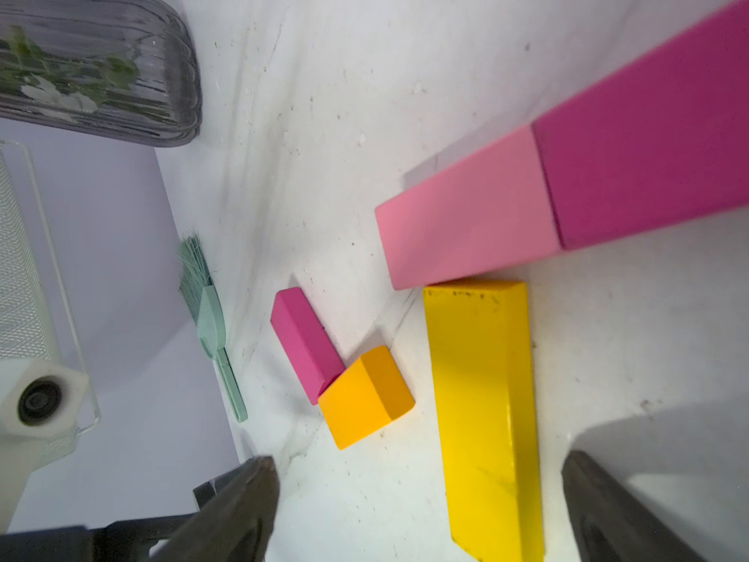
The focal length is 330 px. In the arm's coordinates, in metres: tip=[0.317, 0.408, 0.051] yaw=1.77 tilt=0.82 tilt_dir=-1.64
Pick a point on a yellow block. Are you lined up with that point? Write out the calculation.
Yellow block: at (482, 413)
Spot straight below the gripper: (461, 440)
Offset right in the image ≈ 0.008 m
Offset up in the image ≈ 0.014 m
Image right, in the arm's axes = (cos(yaw), sin(yaw)) = (cos(1.77), sin(1.77)) = (-0.198, 0.980)
Image up, in the arm's axes = (-sin(yaw), cos(yaw)) = (-0.980, -0.198)
Move = offset right × image right + offset up × image up = 0.008 × (-0.198, 0.980) + 0.014 × (-0.980, -0.198) = (-0.015, 0.005) m
Goal = tip + move = (0.317, 0.408) + (-0.015, 0.005) = (0.302, 0.413) m
Length of the move = √((-0.015)² + 0.005²) = 0.016 m
Lined up (within 0.02 m)? 0.016 < 0.02, so yes
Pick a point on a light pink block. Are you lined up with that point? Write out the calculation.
Light pink block: at (467, 218)
Spot straight below the gripper: (461, 440)
Offset right in the image ≈ 0.000 m
Offset up in the image ≈ 0.067 m
Image right, in the arm's axes = (cos(yaw), sin(yaw)) = (cos(1.77), sin(1.77)) = (-0.198, 0.980)
Image up, in the arm's axes = (-sin(yaw), cos(yaw)) = (-0.980, -0.198)
Move = offset right × image right + offset up × image up = 0.000 × (-0.198, 0.980) + 0.067 × (-0.980, -0.198) = (-0.066, -0.013) m
Goal = tip + move = (0.317, 0.408) + (-0.066, -0.013) = (0.251, 0.395) m
Length of the move = √((-0.066)² + (-0.013)²) = 0.067 m
Lined up (within 0.02 m)? 0.067 ≥ 0.02, so no
